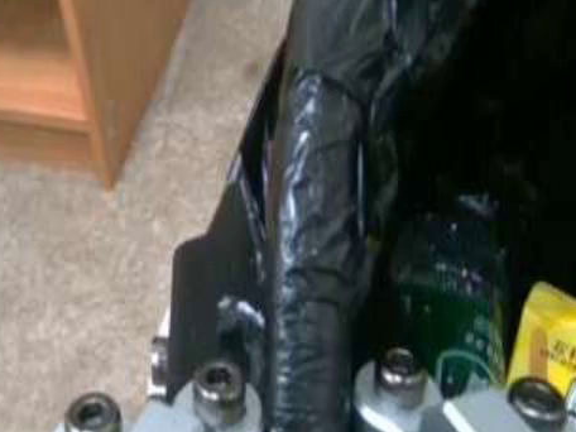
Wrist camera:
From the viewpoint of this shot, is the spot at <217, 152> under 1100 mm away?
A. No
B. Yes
B.
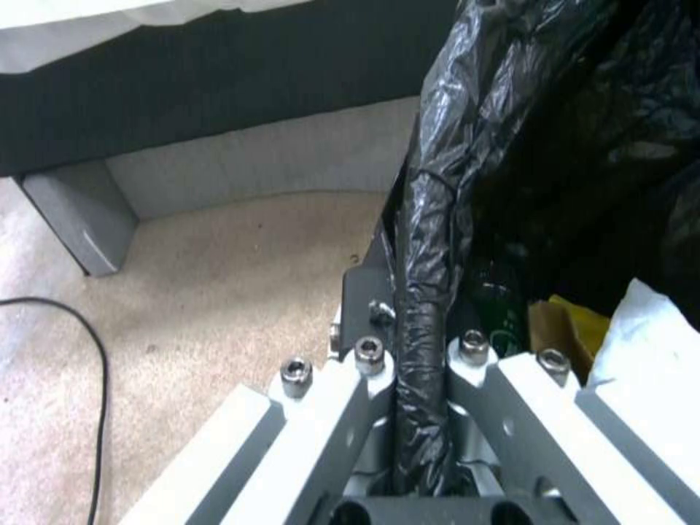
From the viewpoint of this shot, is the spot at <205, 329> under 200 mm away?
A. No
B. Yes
A.
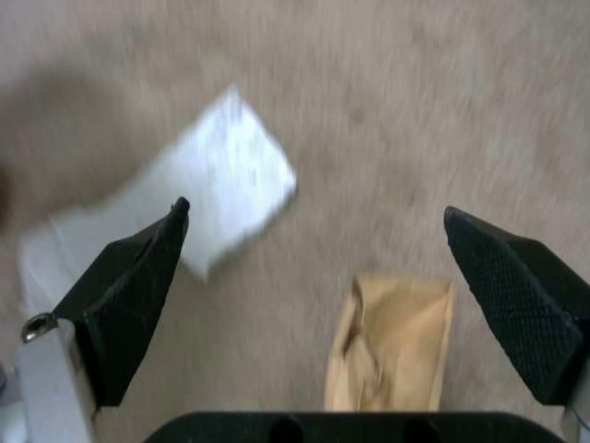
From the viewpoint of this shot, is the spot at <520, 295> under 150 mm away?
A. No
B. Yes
B.
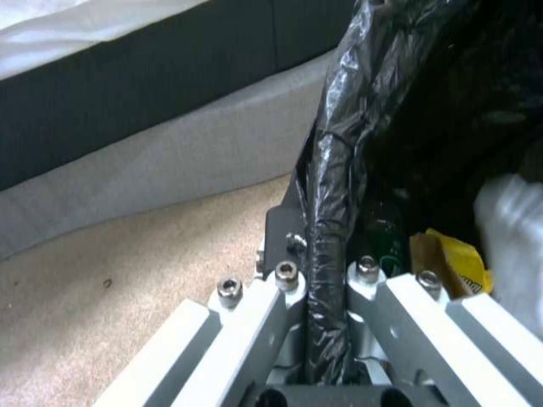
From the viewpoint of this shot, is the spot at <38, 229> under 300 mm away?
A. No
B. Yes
A.
